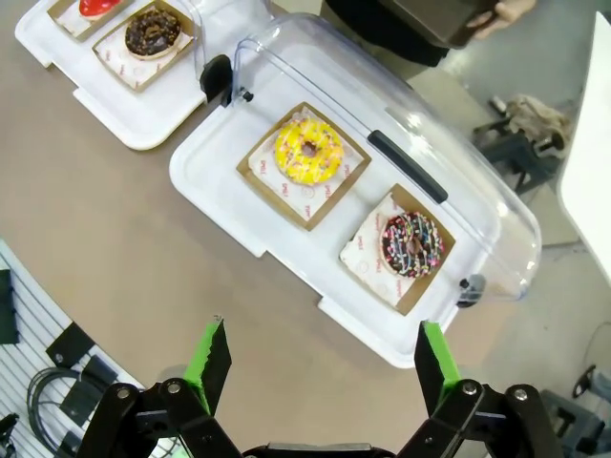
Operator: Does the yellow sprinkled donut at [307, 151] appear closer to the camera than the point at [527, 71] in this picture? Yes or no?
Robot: yes
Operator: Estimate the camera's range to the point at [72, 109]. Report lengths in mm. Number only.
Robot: 428
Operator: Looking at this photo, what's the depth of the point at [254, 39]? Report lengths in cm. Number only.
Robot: 30.5
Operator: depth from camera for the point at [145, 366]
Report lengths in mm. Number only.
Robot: 420
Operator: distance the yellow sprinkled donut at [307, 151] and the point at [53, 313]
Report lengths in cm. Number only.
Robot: 55.1
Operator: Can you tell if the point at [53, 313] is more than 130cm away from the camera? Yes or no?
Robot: no
